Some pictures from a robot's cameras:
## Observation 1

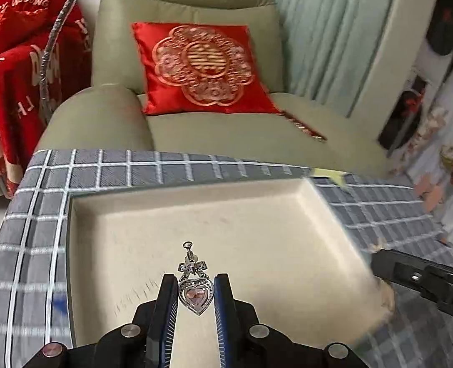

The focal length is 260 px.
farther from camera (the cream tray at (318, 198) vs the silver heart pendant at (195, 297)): The cream tray
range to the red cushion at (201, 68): 706 millimetres
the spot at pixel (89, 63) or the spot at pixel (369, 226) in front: The spot at pixel (369, 226)
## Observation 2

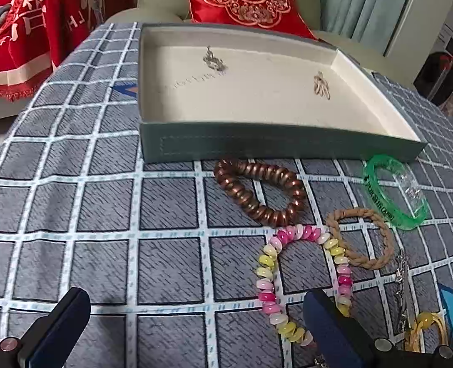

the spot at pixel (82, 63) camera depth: 241 millimetres
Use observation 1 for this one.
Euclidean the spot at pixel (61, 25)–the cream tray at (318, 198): 613 millimetres
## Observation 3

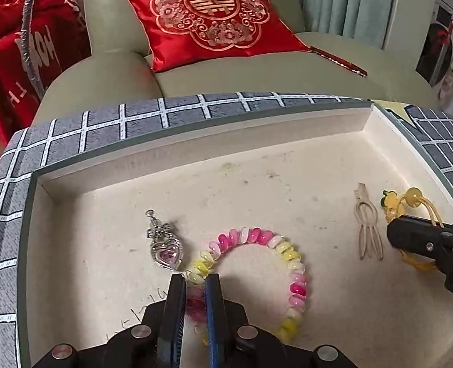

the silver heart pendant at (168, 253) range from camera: 133 millimetres
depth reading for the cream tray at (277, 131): 194 millimetres
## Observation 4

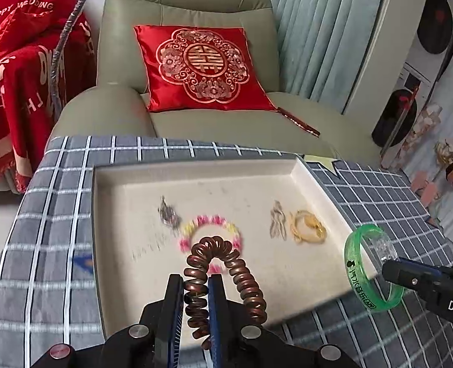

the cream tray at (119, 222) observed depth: 252 millimetres
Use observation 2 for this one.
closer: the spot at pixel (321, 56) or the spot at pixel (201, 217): The spot at pixel (201, 217)
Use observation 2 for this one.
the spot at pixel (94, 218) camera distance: 137 millimetres
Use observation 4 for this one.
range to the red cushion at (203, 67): 757 millimetres
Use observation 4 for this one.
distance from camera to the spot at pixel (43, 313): 159 millimetres
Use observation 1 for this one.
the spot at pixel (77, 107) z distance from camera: 505 millimetres
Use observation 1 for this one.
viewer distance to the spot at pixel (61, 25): 404 millimetres
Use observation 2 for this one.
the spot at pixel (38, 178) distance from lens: 145 millimetres
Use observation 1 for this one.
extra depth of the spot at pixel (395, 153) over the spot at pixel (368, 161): 1030 millimetres
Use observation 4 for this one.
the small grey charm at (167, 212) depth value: 276 millimetres
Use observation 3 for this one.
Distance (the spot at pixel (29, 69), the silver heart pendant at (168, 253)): 539 millimetres
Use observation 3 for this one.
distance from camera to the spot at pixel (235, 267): 135 millimetres
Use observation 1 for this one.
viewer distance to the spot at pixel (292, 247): 279 millimetres
